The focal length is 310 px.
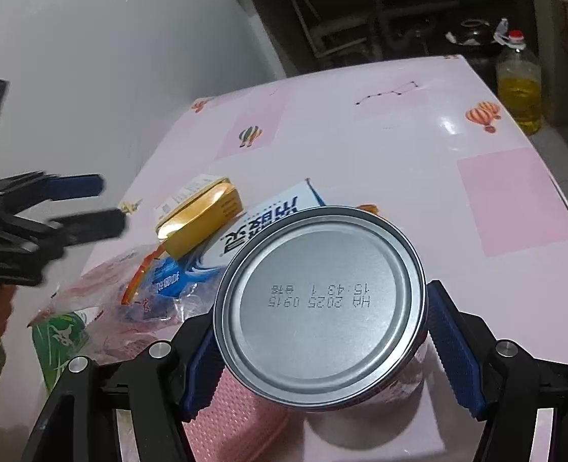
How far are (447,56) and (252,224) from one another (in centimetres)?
36.5

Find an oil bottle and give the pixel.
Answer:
(521,90)

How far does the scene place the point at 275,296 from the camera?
9.9 cm

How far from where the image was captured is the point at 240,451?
0.440 ft

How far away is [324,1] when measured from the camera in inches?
46.63

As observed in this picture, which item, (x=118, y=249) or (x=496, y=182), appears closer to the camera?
(x=496, y=182)

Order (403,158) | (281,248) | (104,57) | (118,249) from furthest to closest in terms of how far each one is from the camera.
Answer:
1. (104,57)
2. (118,249)
3. (403,158)
4. (281,248)

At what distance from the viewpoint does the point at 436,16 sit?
3.188ft

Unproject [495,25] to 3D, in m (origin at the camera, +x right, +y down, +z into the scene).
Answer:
(0.764, -0.776, 0.772)

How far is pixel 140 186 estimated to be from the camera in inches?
19.00

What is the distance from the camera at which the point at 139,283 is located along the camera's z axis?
23.8 cm

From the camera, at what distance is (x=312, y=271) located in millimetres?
99

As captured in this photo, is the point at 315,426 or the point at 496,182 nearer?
the point at 315,426

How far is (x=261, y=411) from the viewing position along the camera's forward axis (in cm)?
14.1

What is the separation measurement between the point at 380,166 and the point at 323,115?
0.456 feet

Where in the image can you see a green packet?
(60,333)

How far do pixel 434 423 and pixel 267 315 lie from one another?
0.351 feet

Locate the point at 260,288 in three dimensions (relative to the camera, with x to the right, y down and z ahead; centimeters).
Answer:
(-0.8, 1.9, 10.3)

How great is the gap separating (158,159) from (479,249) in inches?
20.73

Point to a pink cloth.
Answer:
(232, 429)
